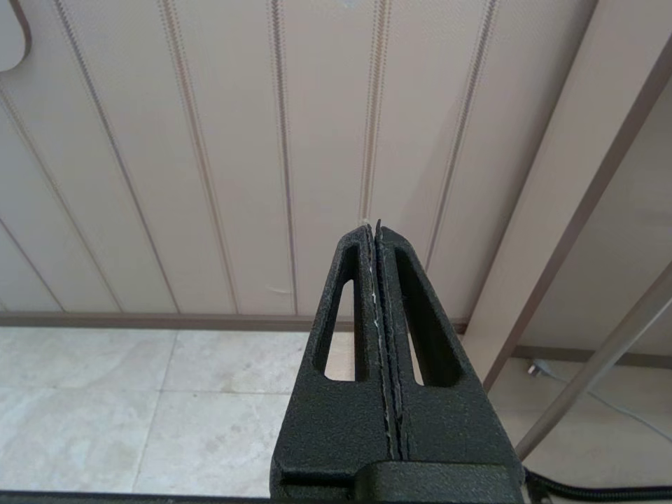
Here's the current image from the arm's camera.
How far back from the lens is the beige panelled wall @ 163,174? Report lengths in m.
Around 0.738 m

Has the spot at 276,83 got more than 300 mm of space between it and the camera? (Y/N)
Y

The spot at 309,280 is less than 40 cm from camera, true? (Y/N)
N

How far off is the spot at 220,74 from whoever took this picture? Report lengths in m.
Around 0.618 m

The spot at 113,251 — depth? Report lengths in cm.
Around 87.4 cm

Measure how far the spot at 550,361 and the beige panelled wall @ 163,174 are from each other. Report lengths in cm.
Around 88.0 cm

